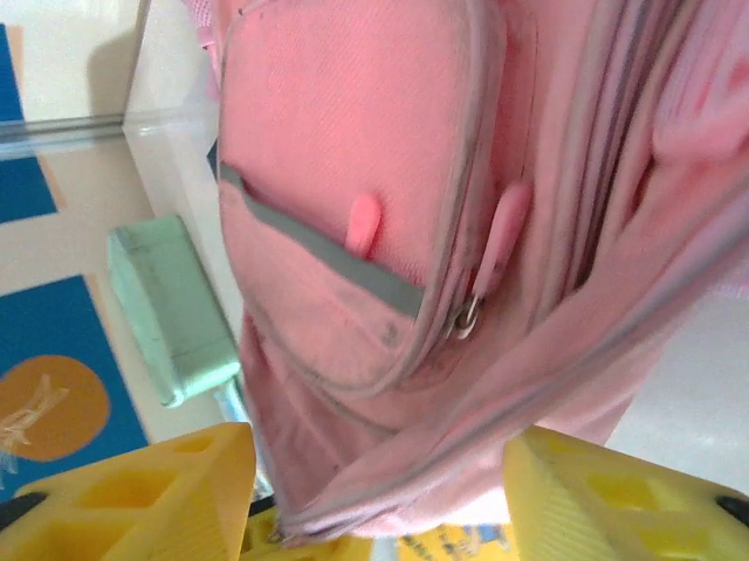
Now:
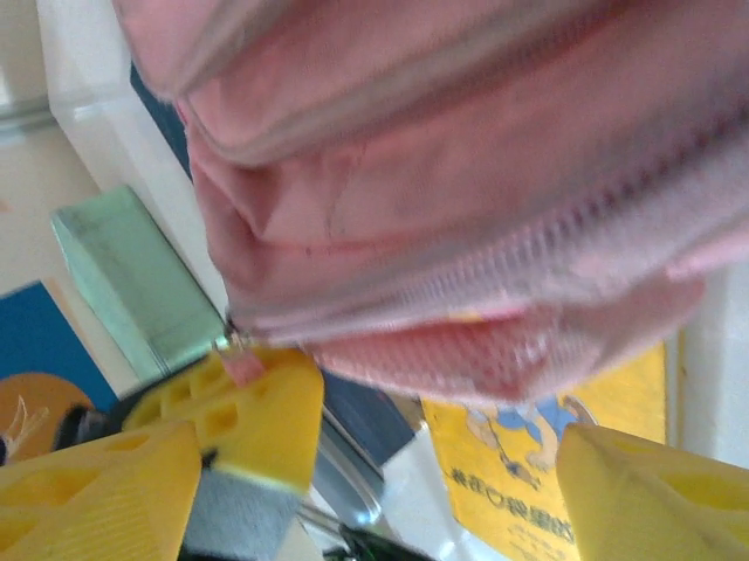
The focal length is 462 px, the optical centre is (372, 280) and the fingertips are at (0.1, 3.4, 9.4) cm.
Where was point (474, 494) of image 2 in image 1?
[417, 558]
